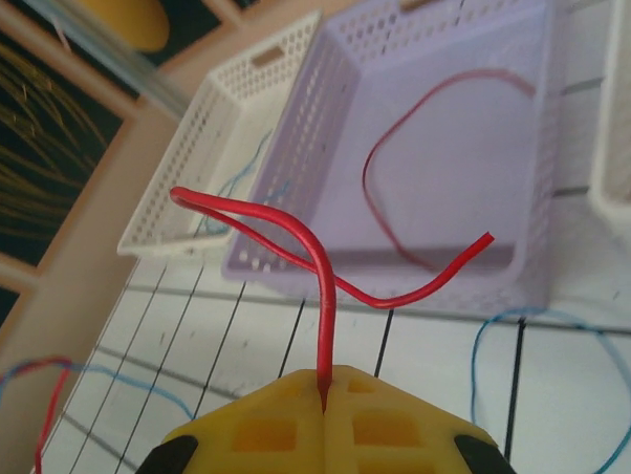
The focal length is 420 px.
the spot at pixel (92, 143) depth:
72.8 cm
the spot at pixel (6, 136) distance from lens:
63.6 cm
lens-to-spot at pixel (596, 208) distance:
19.6 cm
